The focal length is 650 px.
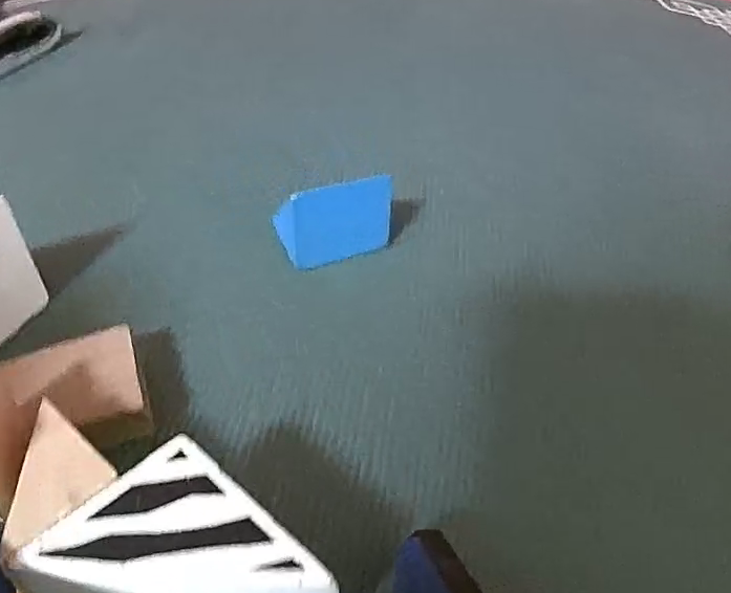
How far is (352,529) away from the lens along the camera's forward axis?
0.130m

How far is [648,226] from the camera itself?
0.208 m

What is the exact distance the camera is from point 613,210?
0.215 metres

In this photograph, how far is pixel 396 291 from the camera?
0.182 metres

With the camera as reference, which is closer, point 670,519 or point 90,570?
point 90,570

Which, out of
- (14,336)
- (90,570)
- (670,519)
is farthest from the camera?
(14,336)

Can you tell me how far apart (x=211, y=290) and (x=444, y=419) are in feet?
0.251

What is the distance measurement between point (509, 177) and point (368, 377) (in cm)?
10.5

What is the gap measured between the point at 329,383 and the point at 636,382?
0.081 m

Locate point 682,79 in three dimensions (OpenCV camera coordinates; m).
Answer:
(0.175, -0.117, 0.304)

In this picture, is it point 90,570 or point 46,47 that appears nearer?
point 90,570

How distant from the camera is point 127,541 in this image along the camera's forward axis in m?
0.095

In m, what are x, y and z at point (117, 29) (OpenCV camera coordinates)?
(-0.143, -0.169, 0.355)

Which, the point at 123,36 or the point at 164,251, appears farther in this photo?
the point at 123,36

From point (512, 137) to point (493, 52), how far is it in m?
0.087

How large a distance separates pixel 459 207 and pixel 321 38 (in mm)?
160

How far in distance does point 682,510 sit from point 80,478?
0.133 meters

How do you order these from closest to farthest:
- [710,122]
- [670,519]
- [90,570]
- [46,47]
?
[90,570] < [670,519] < [710,122] < [46,47]

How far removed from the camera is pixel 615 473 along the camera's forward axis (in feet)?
0.461

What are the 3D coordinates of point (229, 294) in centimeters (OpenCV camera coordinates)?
(-3.9, -0.1, 18.1)

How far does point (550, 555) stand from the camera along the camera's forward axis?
0.412ft

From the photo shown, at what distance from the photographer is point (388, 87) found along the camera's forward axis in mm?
278

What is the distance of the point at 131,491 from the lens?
0.336 feet
